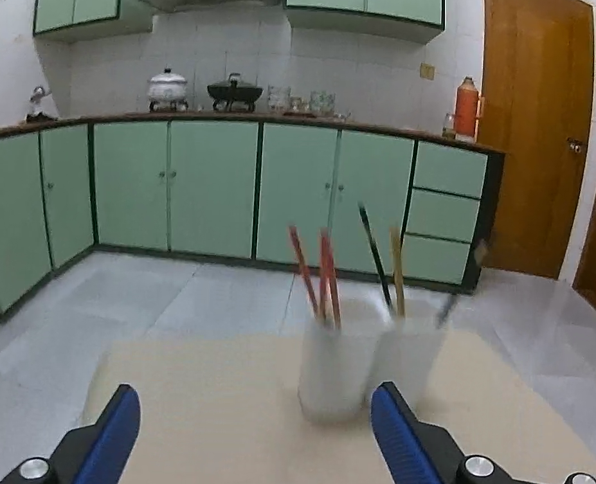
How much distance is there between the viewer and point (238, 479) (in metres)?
0.306

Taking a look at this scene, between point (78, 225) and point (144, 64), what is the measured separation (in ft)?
3.804

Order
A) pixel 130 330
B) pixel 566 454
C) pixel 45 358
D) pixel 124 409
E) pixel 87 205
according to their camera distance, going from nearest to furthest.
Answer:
pixel 124 409 → pixel 566 454 → pixel 45 358 → pixel 130 330 → pixel 87 205

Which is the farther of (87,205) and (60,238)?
(87,205)

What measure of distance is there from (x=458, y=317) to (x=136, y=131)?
184.0 cm

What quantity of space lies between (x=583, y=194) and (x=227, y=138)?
2375 millimetres

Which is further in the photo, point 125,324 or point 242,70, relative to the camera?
point 242,70

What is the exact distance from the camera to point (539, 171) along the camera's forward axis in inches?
88.67

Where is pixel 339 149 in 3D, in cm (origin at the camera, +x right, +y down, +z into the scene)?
(20.0, -43.5, 181.9)

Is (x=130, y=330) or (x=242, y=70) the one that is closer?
(x=130, y=330)

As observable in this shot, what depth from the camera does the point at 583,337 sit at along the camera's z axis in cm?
165.4

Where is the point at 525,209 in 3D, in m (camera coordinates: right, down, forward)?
(1.536, -0.255, 2.341)

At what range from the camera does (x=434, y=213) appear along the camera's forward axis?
1.872m

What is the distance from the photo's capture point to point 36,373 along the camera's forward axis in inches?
41.10

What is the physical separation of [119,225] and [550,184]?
2726 mm

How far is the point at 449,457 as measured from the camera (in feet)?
0.258

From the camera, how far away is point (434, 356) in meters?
0.393

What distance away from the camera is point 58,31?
1.815m

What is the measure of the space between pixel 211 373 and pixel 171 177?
1.647m

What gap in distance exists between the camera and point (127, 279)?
5.845 ft

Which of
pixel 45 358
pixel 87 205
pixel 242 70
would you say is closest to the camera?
pixel 45 358

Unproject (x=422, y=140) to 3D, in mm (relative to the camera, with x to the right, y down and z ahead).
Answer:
(590, -486, 1767)

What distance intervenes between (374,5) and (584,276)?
7.274ft
